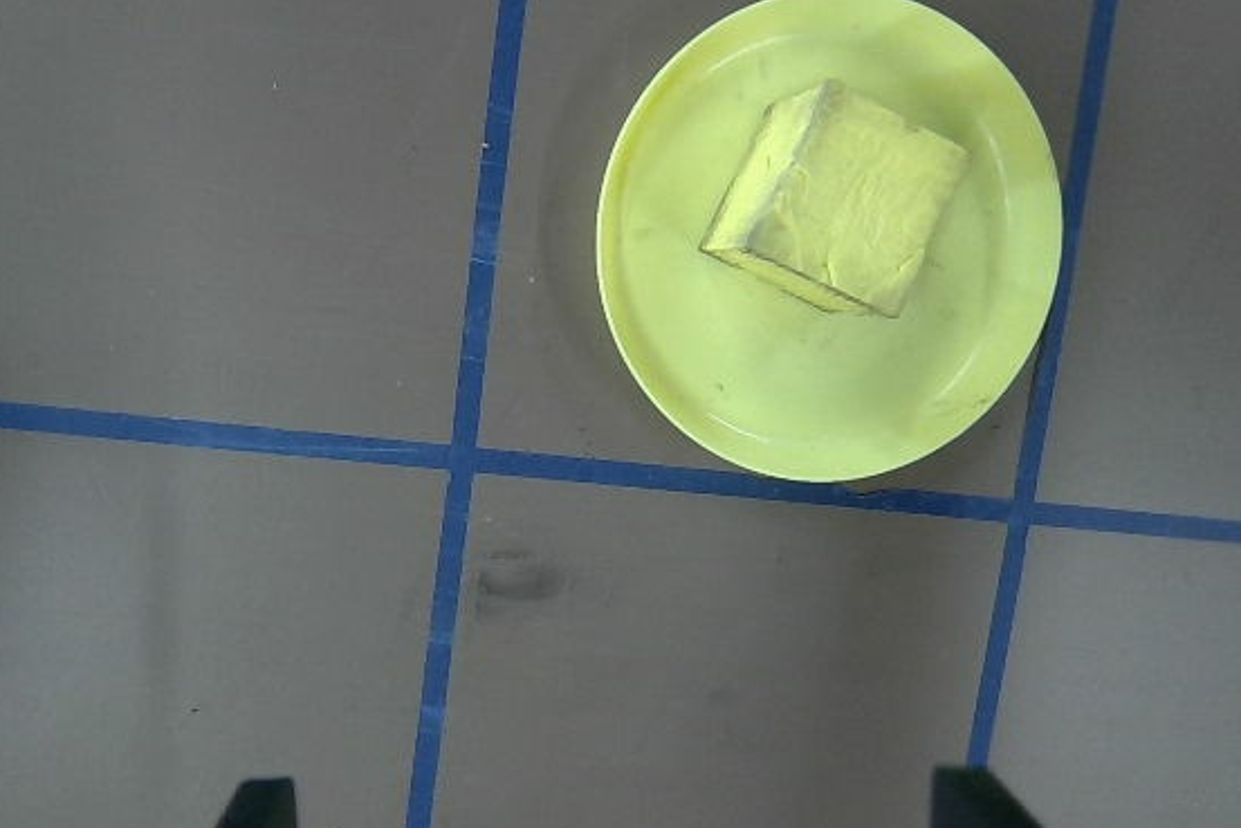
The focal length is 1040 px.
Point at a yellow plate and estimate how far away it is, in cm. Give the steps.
Position in the image: (705, 344)
Opposite edges: (595, 234), (1062, 234)
Size in the image = 1062 - 595 = 467 px
True size ≈ 18.5 cm
Distance from the camera = focal length × true size / size in the image = 1040 × 18.5 / 467 = 41.2 cm
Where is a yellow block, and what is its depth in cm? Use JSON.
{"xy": [838, 196], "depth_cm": 34.6}
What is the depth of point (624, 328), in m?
0.391
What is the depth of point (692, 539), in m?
0.420
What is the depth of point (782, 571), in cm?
42.7
